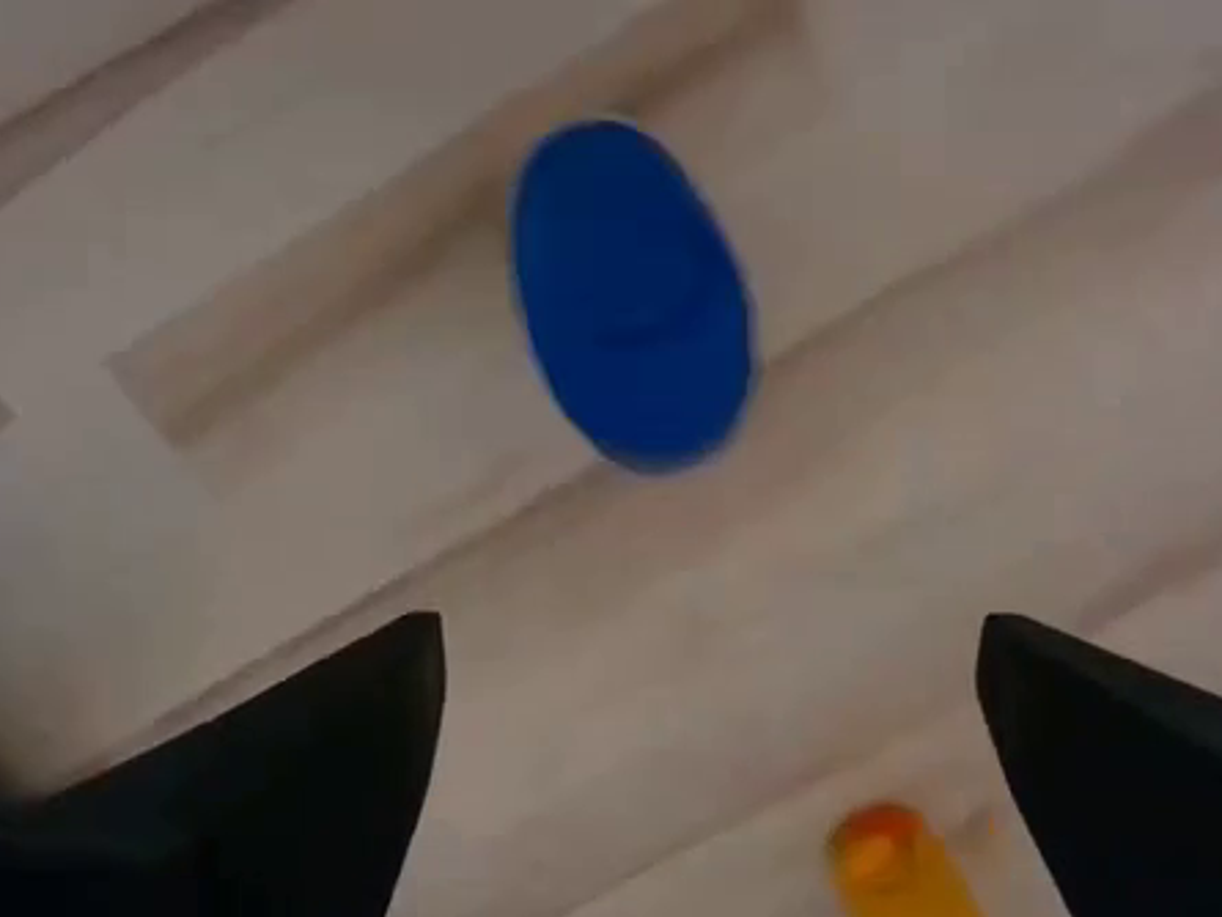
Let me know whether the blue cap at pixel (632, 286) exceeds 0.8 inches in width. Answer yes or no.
yes

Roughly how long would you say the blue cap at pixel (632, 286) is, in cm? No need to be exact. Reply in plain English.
At its longest, the blue cap at pixel (632, 286) measures roughly 7 centimeters.

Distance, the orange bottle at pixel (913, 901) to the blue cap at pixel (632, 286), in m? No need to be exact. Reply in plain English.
The blue cap at pixel (632, 286) lies at a distance from the orange bottle at pixel (913, 901) of about 0.22 meters.

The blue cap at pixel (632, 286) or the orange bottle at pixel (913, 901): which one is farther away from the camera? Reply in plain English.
When the blue cap at pixel (632, 286) and the orange bottle at pixel (913, 901) are compared by camera distance, the farther is the orange bottle.

